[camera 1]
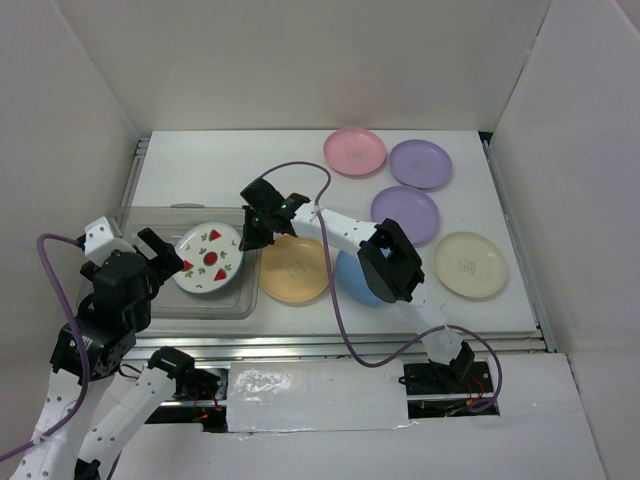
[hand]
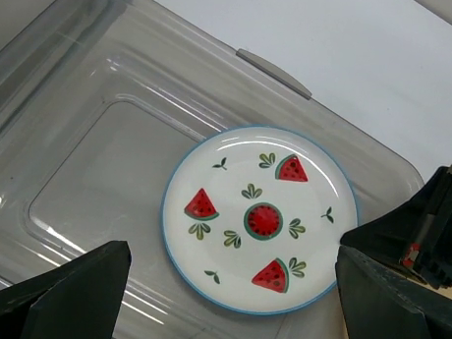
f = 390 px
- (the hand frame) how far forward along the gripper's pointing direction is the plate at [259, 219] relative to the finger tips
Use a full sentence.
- The remaining forward travel before the fingers are even with the plate at [259, 219] is 17.4 centimetres.
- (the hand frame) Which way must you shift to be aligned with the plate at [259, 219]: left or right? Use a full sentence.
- In the photo, the plate at [259, 219] is found to the right of the gripper.
